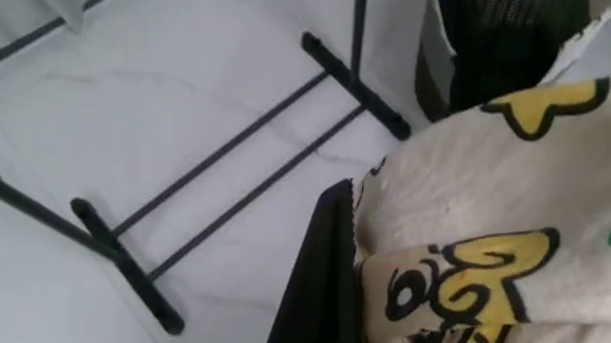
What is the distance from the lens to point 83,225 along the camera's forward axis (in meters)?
1.125

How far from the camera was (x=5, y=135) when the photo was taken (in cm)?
124.2

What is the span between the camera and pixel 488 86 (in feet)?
2.528

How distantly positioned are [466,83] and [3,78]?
1.200 m

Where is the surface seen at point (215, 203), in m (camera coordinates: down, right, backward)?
(0.080, -0.218, -1.152)

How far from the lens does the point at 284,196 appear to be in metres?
1.154

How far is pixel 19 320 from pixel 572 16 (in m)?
1.376

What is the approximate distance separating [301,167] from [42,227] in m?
0.633

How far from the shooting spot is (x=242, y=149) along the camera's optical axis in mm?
1211

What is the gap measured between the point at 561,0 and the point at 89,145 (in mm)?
1175

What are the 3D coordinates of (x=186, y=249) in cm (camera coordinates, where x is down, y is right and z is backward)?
(18.5, -27.7, -110.0)

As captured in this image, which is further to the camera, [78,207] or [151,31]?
[151,31]

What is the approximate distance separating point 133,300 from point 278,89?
0.643 m

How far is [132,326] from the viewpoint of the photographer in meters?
1.033

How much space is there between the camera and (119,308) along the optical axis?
3.449 feet

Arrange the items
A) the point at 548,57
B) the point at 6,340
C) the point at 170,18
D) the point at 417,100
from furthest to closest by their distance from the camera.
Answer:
the point at 170,18 → the point at 417,100 → the point at 6,340 → the point at 548,57

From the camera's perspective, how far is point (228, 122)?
124.7 cm

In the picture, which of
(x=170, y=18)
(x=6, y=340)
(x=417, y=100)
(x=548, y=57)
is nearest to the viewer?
(x=548, y=57)

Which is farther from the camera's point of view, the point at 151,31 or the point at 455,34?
the point at 151,31

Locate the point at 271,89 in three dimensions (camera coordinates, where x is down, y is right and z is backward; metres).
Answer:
(-0.218, -0.089, -1.288)

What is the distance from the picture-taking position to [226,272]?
107.8 cm

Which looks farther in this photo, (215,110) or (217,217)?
(215,110)

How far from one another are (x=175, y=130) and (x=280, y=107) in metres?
0.275
